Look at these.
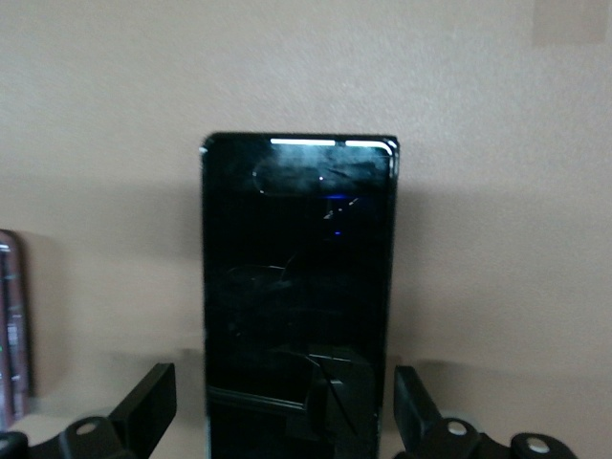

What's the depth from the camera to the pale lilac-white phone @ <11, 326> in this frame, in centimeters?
Roughly 15.4 centimetres.
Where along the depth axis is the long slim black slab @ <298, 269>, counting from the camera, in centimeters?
13.4 centimetres, roughly.
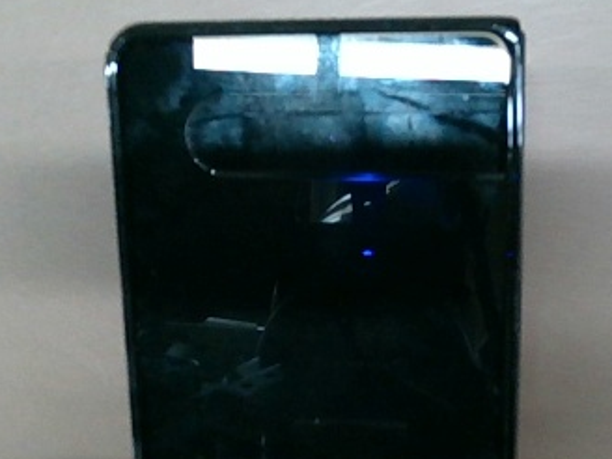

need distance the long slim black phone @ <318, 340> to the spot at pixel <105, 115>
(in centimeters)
Just about 7.5 centimetres.
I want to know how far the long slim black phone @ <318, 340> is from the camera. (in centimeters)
12.5 centimetres or so.
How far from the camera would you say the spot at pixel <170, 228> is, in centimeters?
It's about 12.6 centimetres away.
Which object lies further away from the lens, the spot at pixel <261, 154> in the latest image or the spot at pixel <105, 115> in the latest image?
It would be the spot at pixel <105, 115> in the latest image.
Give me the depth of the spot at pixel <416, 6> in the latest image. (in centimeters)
Roughly 15.1 centimetres.
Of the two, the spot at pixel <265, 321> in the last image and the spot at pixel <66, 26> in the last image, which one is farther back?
The spot at pixel <66, 26> in the last image is deeper.
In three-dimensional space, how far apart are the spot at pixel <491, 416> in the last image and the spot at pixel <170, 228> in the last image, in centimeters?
Estimated: 6.5 centimetres.
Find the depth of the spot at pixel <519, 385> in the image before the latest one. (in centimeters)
The spot at pixel <519, 385> in the image before the latest one sits about 14.4 centimetres away.
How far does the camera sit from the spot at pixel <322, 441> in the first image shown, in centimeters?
Close to 14.7 centimetres.
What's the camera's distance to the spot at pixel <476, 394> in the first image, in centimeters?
Approximately 14.7 centimetres.
